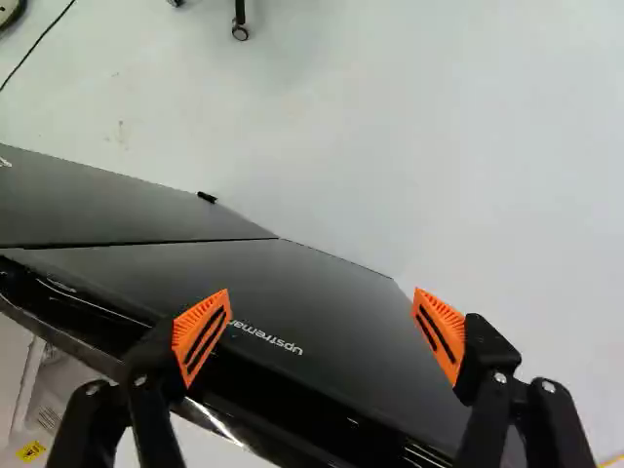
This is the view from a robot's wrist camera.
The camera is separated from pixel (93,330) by 0.18 metres.
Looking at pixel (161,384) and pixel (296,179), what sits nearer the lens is pixel (161,384).
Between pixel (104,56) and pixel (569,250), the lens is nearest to pixel (569,250).
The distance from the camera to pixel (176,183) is 1.03 metres.
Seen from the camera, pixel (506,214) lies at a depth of 0.81 metres.
